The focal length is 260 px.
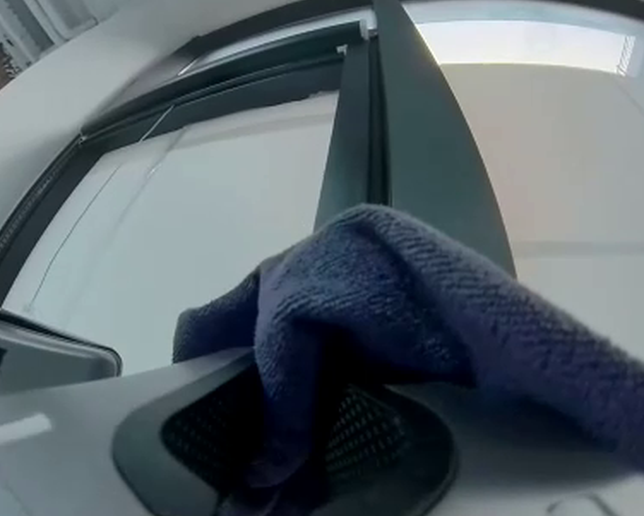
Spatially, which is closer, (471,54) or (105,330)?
(105,330)

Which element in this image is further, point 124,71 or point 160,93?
point 124,71

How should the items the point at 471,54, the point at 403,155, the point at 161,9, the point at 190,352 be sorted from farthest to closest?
the point at 161,9, the point at 471,54, the point at 403,155, the point at 190,352

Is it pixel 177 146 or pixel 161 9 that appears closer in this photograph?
pixel 177 146

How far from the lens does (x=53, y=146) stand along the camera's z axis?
50.0 cm

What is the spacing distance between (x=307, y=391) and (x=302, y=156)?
31.8cm

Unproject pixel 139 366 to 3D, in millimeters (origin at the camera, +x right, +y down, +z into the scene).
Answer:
(-188, 120, 229)

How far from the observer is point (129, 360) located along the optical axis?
234mm

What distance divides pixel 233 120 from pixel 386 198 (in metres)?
0.44

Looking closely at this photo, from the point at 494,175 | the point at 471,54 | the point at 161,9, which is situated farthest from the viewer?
the point at 161,9

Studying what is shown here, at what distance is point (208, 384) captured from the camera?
6.7cm

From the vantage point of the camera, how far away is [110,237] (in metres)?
0.36

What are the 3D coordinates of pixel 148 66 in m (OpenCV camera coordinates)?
(-0.712, -0.792, 0.766)

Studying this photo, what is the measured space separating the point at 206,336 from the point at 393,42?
0.39 m

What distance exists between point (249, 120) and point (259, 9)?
0.96m

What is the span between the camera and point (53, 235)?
0.43 m

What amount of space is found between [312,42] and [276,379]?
457mm

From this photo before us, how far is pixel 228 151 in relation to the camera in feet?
1.31

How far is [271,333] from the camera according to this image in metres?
0.08

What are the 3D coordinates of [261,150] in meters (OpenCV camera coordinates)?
(-0.094, -0.169, 0.377)

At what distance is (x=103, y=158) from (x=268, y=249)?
72.3 cm

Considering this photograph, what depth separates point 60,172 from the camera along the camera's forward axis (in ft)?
1.61

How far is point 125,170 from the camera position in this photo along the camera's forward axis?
48.2cm
